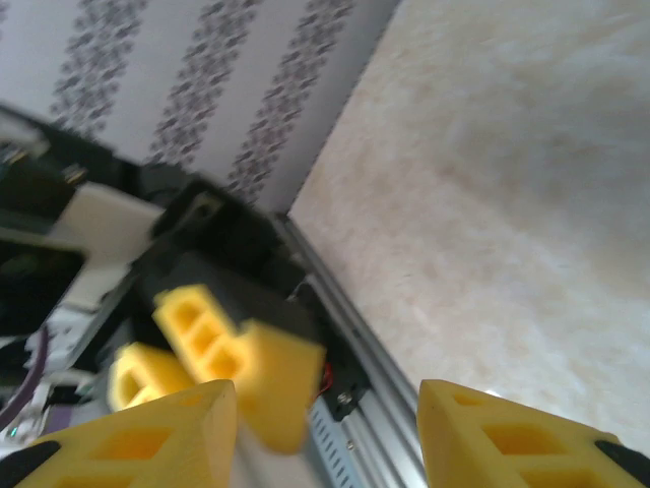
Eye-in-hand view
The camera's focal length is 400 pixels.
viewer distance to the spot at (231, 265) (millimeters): 164
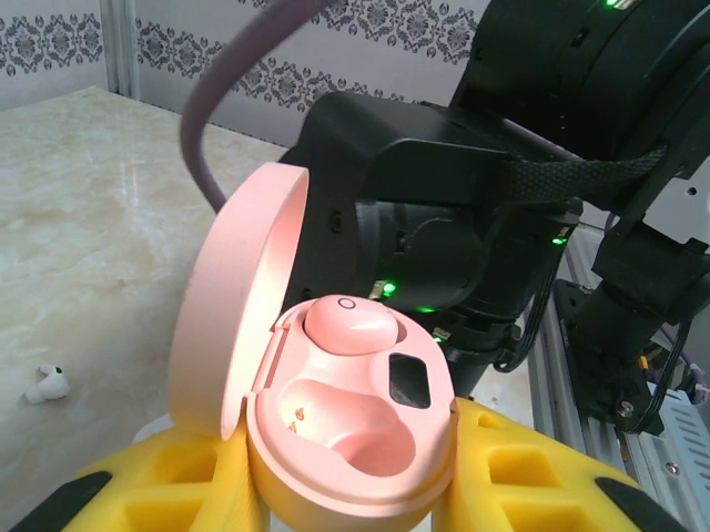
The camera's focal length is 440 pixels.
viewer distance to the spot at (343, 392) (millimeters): 82
